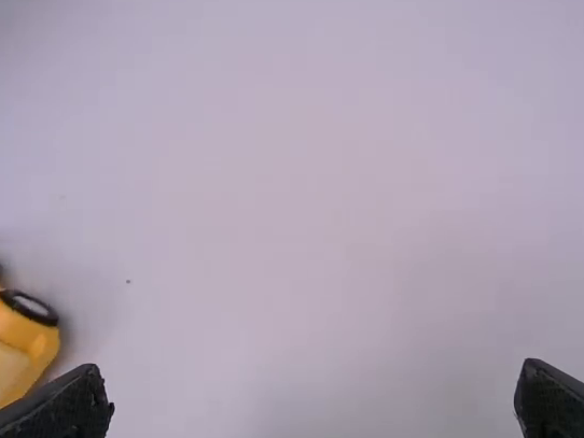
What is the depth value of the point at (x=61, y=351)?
The z-distance from the camera to the point at (x=61, y=351) is 7.8 inches.
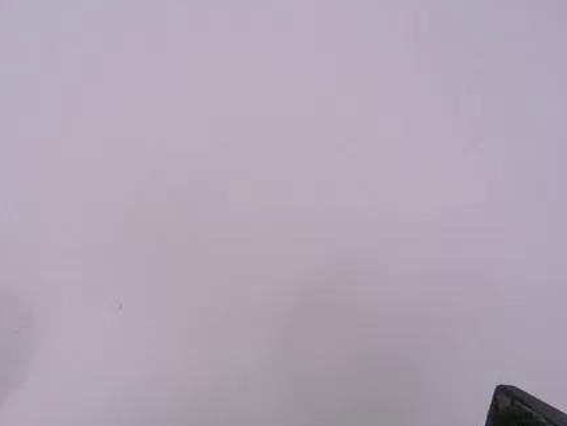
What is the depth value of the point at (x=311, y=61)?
The z-distance from the camera to the point at (x=311, y=61) is 9.4 inches.
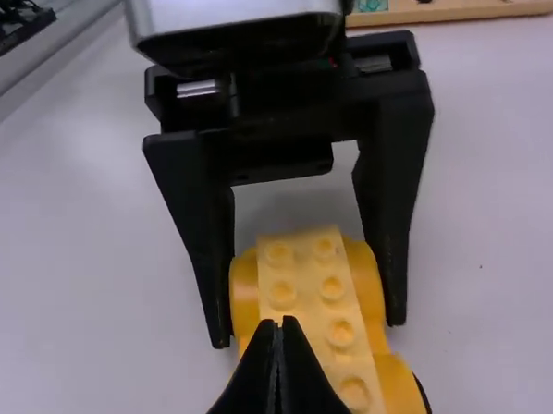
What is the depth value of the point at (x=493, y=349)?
The z-distance from the camera to the point at (x=493, y=349) is 5.3 inches.
